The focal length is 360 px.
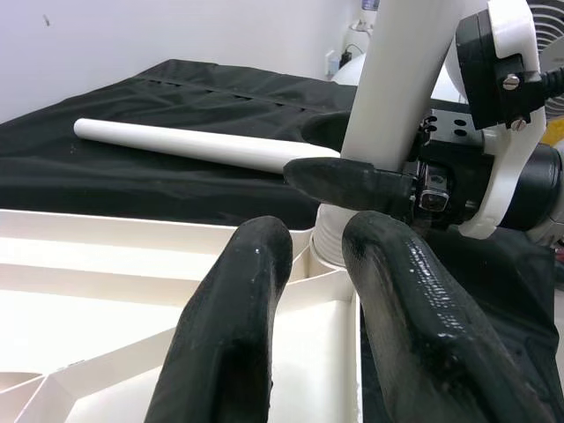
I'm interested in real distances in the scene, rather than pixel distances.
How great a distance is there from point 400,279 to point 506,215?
0.16m

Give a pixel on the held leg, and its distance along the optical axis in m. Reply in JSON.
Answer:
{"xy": [396, 78], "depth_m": 0.167}

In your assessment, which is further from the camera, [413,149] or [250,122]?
[250,122]

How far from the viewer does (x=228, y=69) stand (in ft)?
1.95

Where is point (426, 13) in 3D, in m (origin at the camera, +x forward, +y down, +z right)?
(0.147, -0.081, 0.059)

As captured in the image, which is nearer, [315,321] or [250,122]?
[315,321]

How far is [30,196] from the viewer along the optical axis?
0.32 m

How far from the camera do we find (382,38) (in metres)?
0.16

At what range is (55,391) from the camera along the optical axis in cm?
17.2

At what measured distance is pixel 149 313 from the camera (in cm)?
24.4

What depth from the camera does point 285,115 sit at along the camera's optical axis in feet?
1.53

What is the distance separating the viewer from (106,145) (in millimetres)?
391

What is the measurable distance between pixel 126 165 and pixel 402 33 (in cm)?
29.5

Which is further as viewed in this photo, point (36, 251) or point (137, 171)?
point (137, 171)

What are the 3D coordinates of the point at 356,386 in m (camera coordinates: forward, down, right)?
(0.181, 0.090, 0.036)

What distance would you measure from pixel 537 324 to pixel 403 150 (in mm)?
143

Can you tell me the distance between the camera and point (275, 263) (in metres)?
0.08

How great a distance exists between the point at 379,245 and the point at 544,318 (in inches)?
8.40
